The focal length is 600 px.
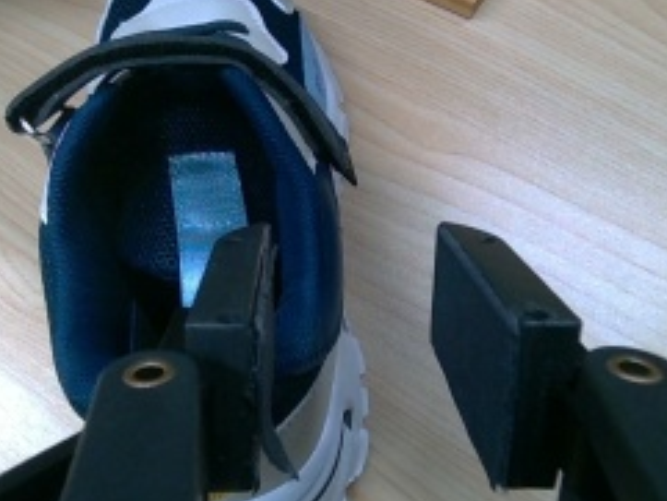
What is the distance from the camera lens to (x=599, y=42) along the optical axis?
25.4 centimetres

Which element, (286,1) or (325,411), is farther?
(286,1)

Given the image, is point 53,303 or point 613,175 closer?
point 53,303

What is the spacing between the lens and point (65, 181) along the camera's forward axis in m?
0.137

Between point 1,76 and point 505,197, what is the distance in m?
0.223

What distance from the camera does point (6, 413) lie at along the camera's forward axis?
209 mm

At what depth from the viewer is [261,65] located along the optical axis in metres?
0.146

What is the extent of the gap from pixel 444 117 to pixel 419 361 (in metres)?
0.099

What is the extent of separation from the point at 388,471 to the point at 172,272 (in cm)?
9.8

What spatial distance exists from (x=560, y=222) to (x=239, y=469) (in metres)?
0.184

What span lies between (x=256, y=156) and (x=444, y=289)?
94mm

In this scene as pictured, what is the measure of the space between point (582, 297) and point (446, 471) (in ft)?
0.254

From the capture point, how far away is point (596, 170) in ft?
0.769

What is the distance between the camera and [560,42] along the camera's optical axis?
0.835 ft

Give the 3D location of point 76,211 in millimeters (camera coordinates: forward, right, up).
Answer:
(142, -62, 9)

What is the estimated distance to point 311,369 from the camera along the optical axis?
0.126m

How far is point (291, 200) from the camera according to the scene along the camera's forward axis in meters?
0.144

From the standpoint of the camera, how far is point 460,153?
0.782 feet

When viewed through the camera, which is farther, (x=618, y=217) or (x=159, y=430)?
(x=618, y=217)

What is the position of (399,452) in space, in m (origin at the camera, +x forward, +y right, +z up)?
(0.202, 0.022, -0.067)

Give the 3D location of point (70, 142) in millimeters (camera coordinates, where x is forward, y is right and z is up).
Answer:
(137, -62, 25)

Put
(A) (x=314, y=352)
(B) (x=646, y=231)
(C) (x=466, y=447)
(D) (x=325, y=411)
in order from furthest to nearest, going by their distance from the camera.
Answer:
(B) (x=646, y=231), (C) (x=466, y=447), (D) (x=325, y=411), (A) (x=314, y=352)

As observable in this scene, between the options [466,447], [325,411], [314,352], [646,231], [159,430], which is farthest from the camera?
[646,231]
